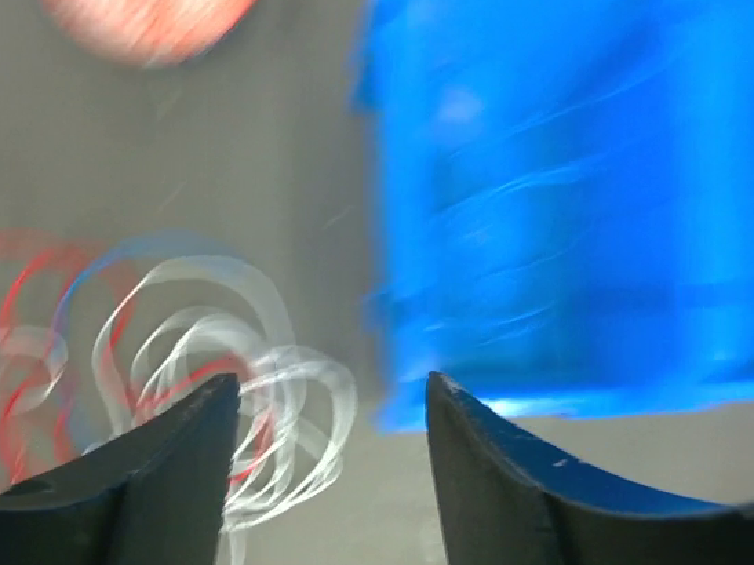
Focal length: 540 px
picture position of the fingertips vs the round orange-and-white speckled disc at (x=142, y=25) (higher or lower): lower
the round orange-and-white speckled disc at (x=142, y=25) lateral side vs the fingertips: left
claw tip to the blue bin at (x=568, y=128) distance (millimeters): 285
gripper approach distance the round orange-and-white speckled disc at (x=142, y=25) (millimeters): 262
